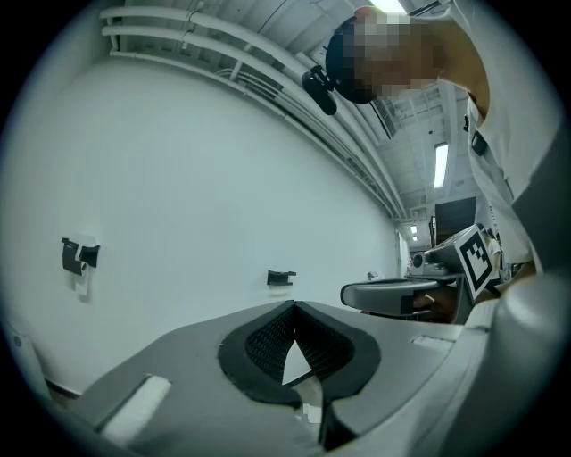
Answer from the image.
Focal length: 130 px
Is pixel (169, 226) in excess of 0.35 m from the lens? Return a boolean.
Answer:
True
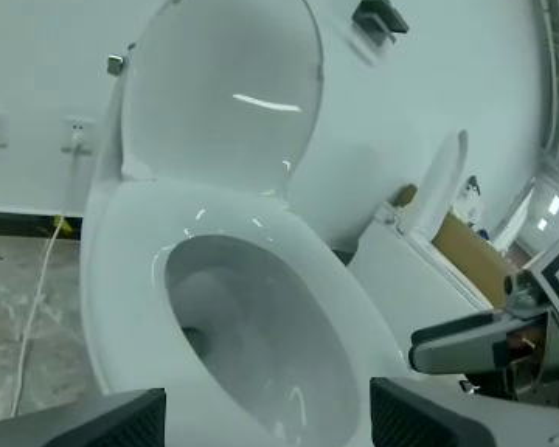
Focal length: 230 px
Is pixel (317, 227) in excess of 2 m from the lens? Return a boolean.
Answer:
False
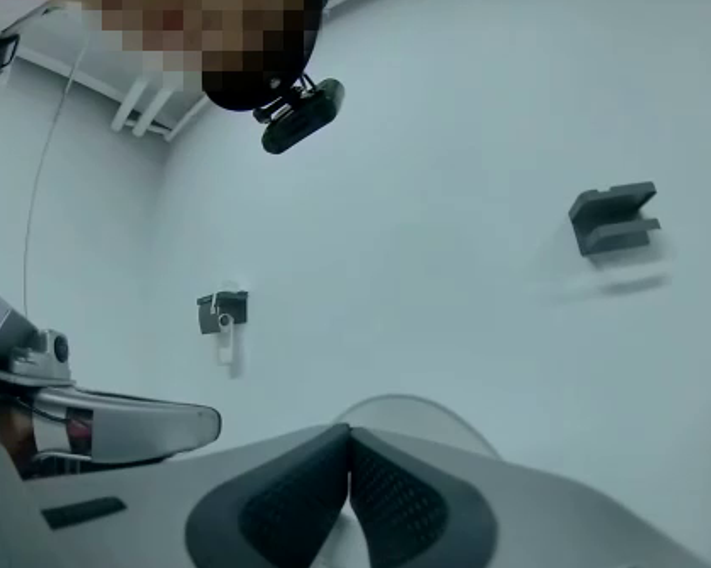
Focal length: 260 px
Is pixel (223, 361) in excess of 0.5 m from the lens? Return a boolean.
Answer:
True
